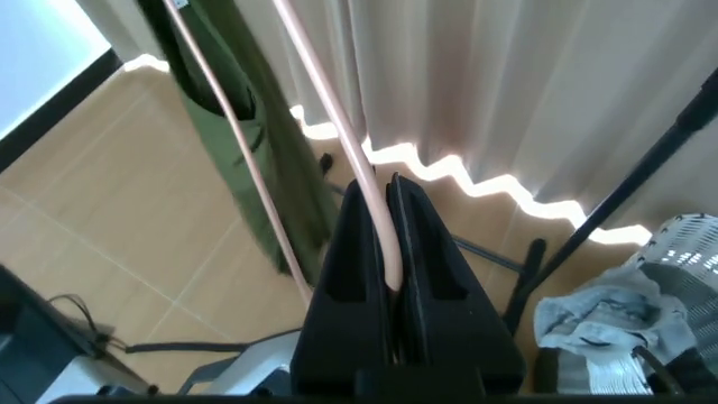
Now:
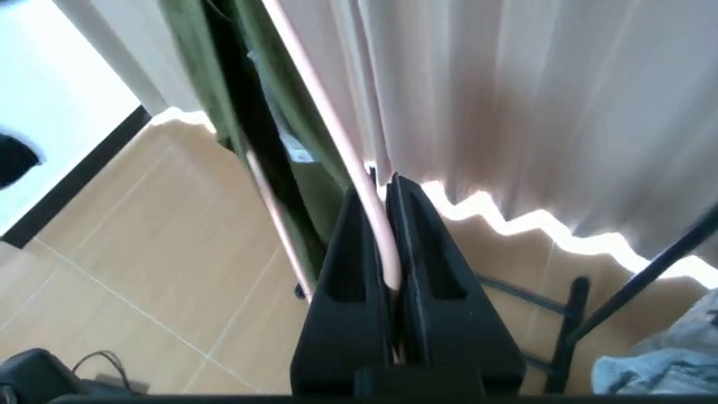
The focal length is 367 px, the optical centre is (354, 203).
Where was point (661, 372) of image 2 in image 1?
[591, 308]
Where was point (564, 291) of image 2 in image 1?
[523, 252]
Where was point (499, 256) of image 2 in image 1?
[465, 217]
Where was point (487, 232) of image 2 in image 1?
[456, 193]
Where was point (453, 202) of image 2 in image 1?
[426, 164]
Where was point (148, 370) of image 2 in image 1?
[114, 314]
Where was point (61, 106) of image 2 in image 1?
[21, 41]
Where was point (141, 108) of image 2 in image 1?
[112, 51]
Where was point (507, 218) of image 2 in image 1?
[475, 181]
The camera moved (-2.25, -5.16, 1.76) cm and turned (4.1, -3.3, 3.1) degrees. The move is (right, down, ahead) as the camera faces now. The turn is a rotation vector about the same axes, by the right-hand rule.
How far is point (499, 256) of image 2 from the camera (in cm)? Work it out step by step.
Match in image 1: (465, 217)
Lens distortion: small
Corrected for the turn = (465, 217) rotated by (-4.1, 3.3, -3.1) degrees = (490, 237)
Shift in y = 237 - 256 = -19 px
Pixels from centre = 237 - 203 = 34 px
Depth = (focal length * move down - pixels from centre * move ahead) / shift = (367 * (-5.16) - 34 * 1.76) / (-19) = (-1893.72 - 59.84) / (-19) = -1953.56 / (-19) = 102.8 cm
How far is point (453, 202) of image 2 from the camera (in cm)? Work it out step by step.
Match in image 1: (426, 164)
Lens distortion: small
Corrected for the turn = (426, 164) rotated by (-4.1, 3.3, -3.1) degrees = (446, 186)
Shift in y = 186 - 202 = -16 px
Pixels from centre = 186 - 203 = -17 px
Depth = (focal length * move down - pixels from centre * move ahead) / shift = (367 * (-5.16) - (-17) * 1.76) / (-16) = (-1893.72 - (-29.92)) / (-16) = -1863.8 / (-16) = 116.5 cm
